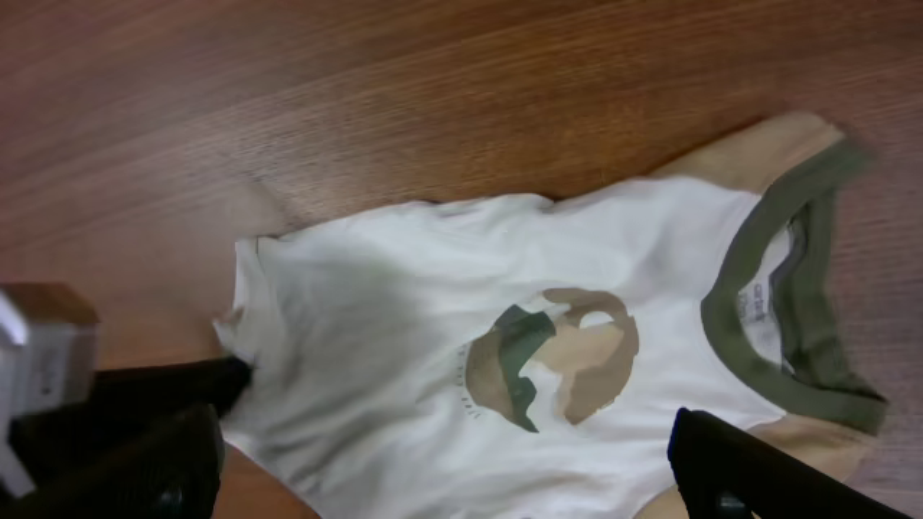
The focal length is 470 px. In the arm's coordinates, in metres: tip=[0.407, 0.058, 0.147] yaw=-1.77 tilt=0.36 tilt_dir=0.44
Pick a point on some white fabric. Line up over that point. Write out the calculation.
White fabric: pixel (372, 293)
Where the gripper would land: (522, 283)
Offset right in the picture ~ -0.085 m
Offset up in the picture ~ -0.011 m
Picture right, in the arm's axes = (cos(yaw), sin(yaw)) = (cos(-1.77), sin(-1.77)) = (-0.198, -0.980)
Picture up, in the arm's axes = (-sin(yaw), cos(yaw)) = (0.980, -0.198)
Move = offset right * picture right + offset up * picture up = -0.085 * (-0.198, -0.980) + (-0.011) * (0.980, -0.198) = (0.006, 0.085) m
New position = tip + move = (0.407, 0.058) + (0.006, 0.085) = (0.413, 0.143) m
Distance to move = sqrt(0.006**2 + 0.085**2) = 0.085 m
Already lined up (within 0.02 m)? 0.085 >= 0.02, so no
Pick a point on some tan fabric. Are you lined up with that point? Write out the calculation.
Tan fabric: pixel (742, 163)
Where the gripper would land: (522, 283)
Offset right in the picture ~ 0.099 m
Offset up in the picture ~ 0.062 m
Picture right, in the arm's axes = (cos(yaw), sin(yaw)) = (cos(-1.77), sin(-1.77)) = (-0.198, -0.980)
Picture up, in the arm's axes = (-sin(yaw), cos(yaw)) = (0.980, -0.198)
Move = offset right * picture right + offset up * picture up = 0.099 * (-0.198, -0.980) + 0.062 * (0.980, -0.198) = (0.041, -0.109) m
New position = tip + move = (0.407, 0.058) + (0.041, -0.109) = (0.448, -0.051) m
Distance to move = sqrt(0.041**2 + (-0.109)**2) = 0.116 m
Lined up (within 0.02 m)? 0.116 >= 0.02, so no
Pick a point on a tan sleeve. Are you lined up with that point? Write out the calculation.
Tan sleeve: pixel (828, 446)
Where the gripper would land: (522, 283)
Offset right in the picture ~ 0.148 m
Offset up in the picture ~ -0.072 m
Picture right, in the arm's axes = (cos(yaw), sin(yaw)) = (cos(-1.77), sin(-1.77)) = (-0.198, -0.980)
Picture up, in the arm's axes = (-sin(yaw), cos(yaw)) = (0.980, -0.198)
Move = offset right * picture right + offset up * picture up = 0.148 * (-0.198, -0.980) + (-0.072) * (0.980, -0.198) = (-0.100, -0.131) m
New position = tip + move = (0.407, 0.058) + (-0.100, -0.131) = (0.307, -0.073) m
Distance to move = sqrt((-0.100)**2 + (-0.131)**2) = 0.165 m
Lined up (within 0.02 m)? 0.165 >= 0.02, so no
